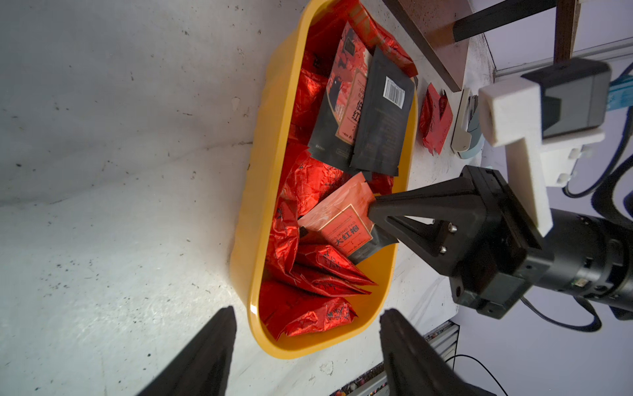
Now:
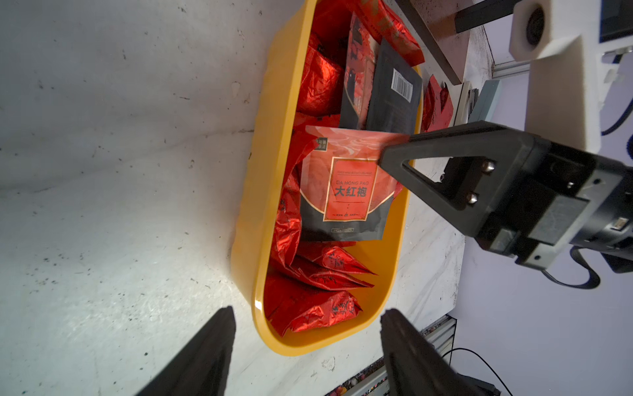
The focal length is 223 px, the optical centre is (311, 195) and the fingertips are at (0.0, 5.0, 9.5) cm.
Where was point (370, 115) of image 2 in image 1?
[362, 123]
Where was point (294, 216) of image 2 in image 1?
[292, 224]
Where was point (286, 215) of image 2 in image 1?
[284, 223]
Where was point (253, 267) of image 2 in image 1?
[249, 272]
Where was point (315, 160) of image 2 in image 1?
[309, 169]
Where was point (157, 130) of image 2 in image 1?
[162, 144]
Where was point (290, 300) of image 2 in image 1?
[285, 306]
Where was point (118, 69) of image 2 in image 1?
[126, 90]
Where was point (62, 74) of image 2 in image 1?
[75, 96]
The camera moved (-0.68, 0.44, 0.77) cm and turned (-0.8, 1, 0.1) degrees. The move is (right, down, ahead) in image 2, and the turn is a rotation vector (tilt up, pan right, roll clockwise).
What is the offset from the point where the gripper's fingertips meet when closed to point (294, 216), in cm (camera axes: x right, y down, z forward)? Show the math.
Match in image 1: (292, 224)
Lens distortion: small
Without the rotation = (292, 224) rotated by (0.8, -1, -0.1) degrees = (288, 221)
Shift in x = 288 − 294 = -6 px, too small to triangulate
Depth ≈ 14.2 cm
Right of the camera = (x − centre x) × depth ÷ focal length = (294 − 311) × 14.2 ÷ 223 = -1.1 cm
Down from the camera = (y − centre y) × depth ÷ focal length = (216 − 195) × 14.2 ÷ 223 = 1.3 cm
From the fingertips = (right, down, depth) − fingertips = (-1.1, 1.3, 14.2) − (0.0, 5.0, 9.5) = (-1.1, -3.7, 4.7) cm
Is that point where the fingertips would close? no
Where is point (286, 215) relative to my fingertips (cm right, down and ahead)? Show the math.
Match in image 1: (284, 223)
Lens distortion: small
Without the rotation = (284, 223) rotated by (0.8, -1, -0.1) degrees = (280, 220)
Shift in x = 280 − 286 = -6 px, too small to triangulate
Depth ≈ 13.9 cm
Right of the camera = (x − centre x) × depth ÷ focal length = (286 − 311) × 13.9 ÷ 223 = -1.6 cm
Down from the camera = (y − centre y) × depth ÷ focal length = (215 − 195) × 13.9 ÷ 223 = 1.2 cm
From the fingertips = (right, down, depth) − fingertips = (-1.6, 1.2, 13.9) − (0.0, 5.0, 9.5) = (-1.6, -3.8, 4.4) cm
Is that point where the fingertips would close? no
